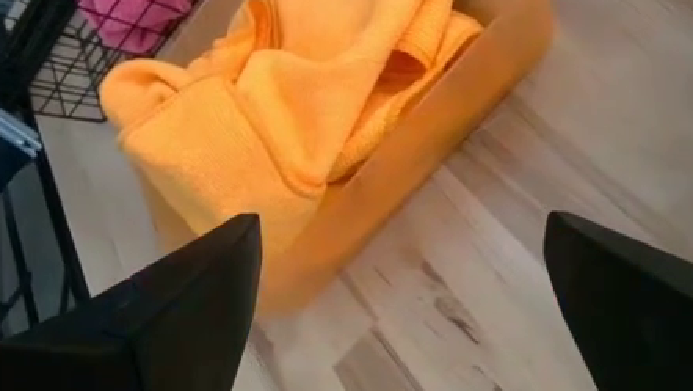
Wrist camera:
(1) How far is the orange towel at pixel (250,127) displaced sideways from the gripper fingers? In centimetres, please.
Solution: 6.4 cm left.
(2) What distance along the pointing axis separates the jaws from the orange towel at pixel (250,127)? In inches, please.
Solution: About 5.1 in.
